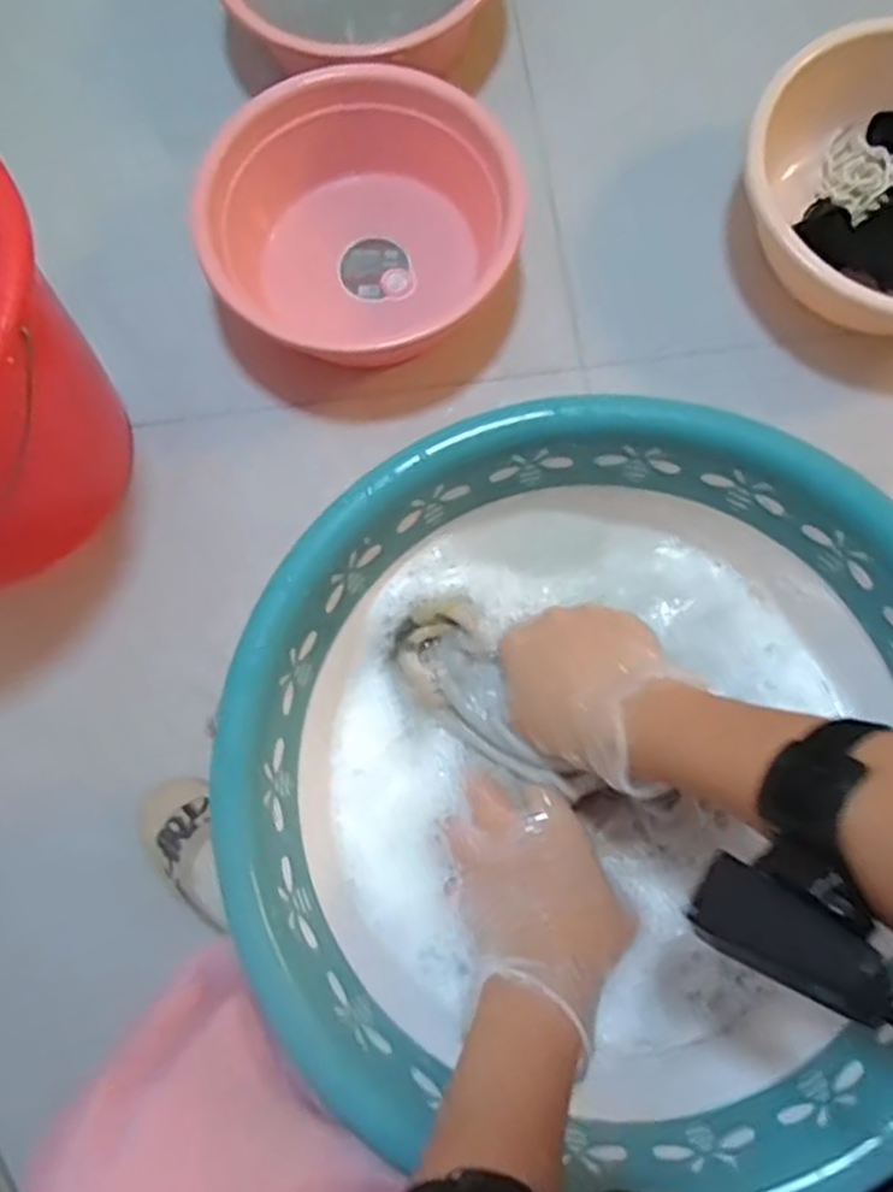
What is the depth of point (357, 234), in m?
0.743
